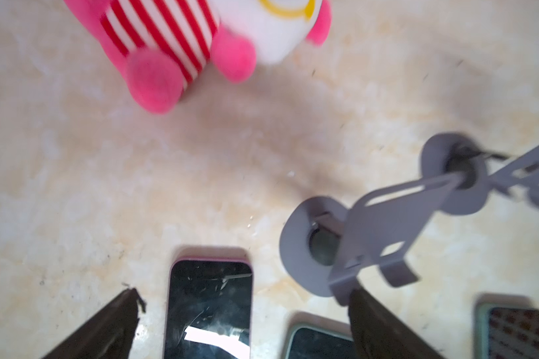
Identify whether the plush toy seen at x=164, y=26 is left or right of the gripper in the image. left
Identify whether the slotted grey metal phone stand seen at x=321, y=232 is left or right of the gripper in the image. right
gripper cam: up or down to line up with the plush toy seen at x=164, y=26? up
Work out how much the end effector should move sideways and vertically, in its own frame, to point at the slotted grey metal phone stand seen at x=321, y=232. right: 7.3 cm / down: 4.7 cm
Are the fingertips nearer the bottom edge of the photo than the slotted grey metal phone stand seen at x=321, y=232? yes
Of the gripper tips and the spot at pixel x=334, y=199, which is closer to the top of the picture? the spot at pixel x=334, y=199
